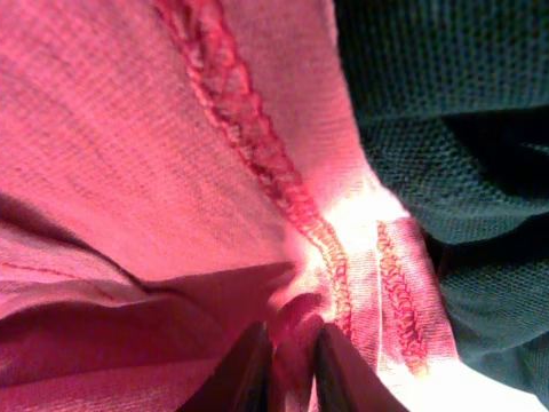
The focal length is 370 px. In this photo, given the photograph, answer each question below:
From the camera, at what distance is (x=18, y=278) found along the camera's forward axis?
7.3 cm

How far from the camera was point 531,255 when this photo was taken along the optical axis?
2.57 inches

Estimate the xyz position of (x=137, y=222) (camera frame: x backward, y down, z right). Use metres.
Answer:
(-0.068, 0.003, -0.025)

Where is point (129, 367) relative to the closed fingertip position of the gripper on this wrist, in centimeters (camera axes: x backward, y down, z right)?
(-0.1, 0.7, -4.1)

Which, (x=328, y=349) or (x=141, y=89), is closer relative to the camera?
(x=141, y=89)

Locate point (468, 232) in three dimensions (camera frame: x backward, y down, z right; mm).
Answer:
(-65, 5, 35)

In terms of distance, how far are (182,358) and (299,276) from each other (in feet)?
0.137

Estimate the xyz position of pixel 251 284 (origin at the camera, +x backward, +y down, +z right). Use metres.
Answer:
(-0.087, 0.018, -0.005)

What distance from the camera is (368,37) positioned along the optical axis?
37 millimetres

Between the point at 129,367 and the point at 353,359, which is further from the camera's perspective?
the point at 129,367

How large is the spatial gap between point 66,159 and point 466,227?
66 mm

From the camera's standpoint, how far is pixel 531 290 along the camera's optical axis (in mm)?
68

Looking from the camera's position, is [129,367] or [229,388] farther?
[129,367]

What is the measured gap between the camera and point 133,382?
0.095m

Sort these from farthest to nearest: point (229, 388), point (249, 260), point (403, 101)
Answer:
1. point (249, 260)
2. point (229, 388)
3. point (403, 101)

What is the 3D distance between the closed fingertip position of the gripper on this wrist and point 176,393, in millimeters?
33

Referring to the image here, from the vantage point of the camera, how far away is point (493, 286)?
70 millimetres

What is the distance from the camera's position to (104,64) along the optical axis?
1.83 inches

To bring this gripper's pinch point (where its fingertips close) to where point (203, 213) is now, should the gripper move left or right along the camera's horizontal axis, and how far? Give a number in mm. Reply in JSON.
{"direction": "left", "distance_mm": 17}

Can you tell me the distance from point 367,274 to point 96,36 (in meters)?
0.069

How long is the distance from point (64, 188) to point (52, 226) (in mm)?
11

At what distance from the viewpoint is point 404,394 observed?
114 mm

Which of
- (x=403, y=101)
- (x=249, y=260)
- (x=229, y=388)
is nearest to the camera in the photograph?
(x=403, y=101)

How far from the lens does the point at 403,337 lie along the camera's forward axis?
0.314 ft

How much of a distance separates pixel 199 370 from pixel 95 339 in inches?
1.07
